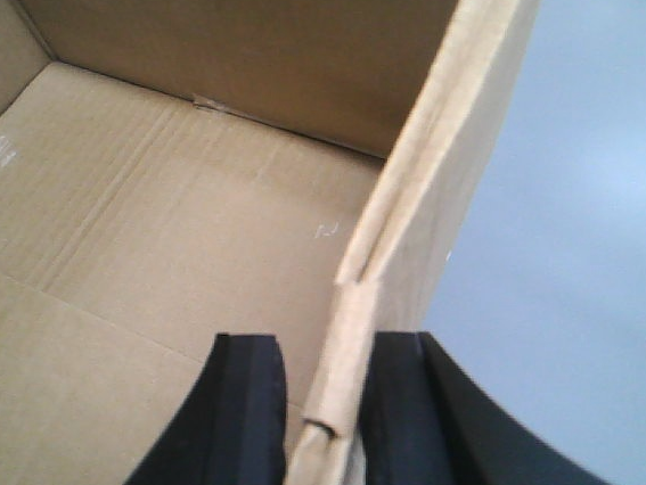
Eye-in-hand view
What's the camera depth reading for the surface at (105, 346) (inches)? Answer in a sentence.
The camera sees the surface at (105, 346) at a depth of 11.7 inches.
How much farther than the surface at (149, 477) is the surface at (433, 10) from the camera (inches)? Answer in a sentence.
Compared with the surface at (149, 477), the surface at (433, 10) is farther from the lens by 6.0 inches.
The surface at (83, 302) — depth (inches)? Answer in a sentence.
The camera depth at the surface at (83, 302) is 12.3 inches.
